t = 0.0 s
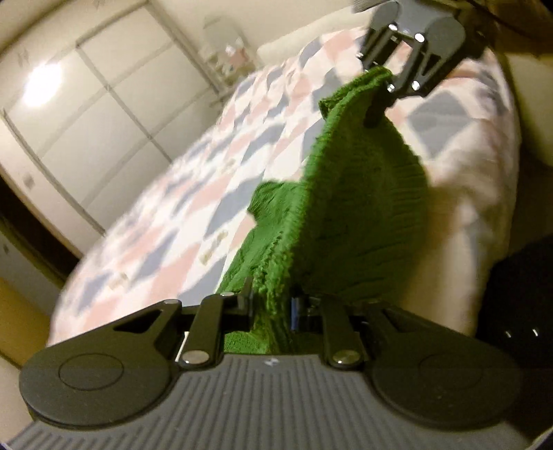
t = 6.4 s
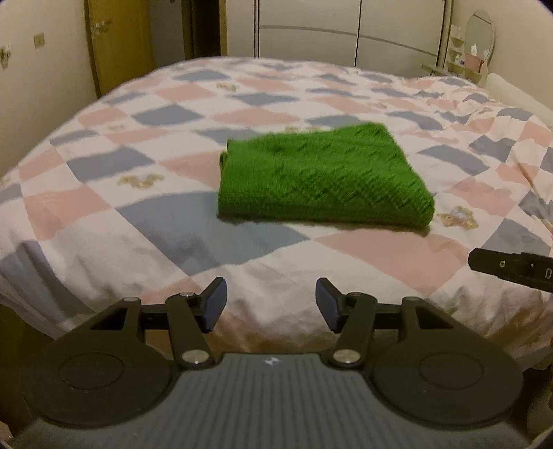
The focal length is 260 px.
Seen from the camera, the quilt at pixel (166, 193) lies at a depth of 12.0 in.
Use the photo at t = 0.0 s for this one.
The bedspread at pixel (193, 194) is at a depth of 30.1 in.
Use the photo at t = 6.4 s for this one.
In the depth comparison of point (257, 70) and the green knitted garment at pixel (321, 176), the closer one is the green knitted garment at pixel (321, 176).
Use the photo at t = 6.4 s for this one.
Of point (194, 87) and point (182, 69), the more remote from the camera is point (182, 69).
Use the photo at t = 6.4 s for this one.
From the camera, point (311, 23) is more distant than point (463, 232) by 55.6 in.
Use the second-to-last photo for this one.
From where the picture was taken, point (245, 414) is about 1.6 in away.
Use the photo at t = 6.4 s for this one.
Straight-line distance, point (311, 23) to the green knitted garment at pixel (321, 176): 85.9 in.
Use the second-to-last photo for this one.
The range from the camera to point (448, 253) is 8.2 in.
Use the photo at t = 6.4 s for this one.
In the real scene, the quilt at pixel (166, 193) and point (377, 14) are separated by 94.2 in, point to point.
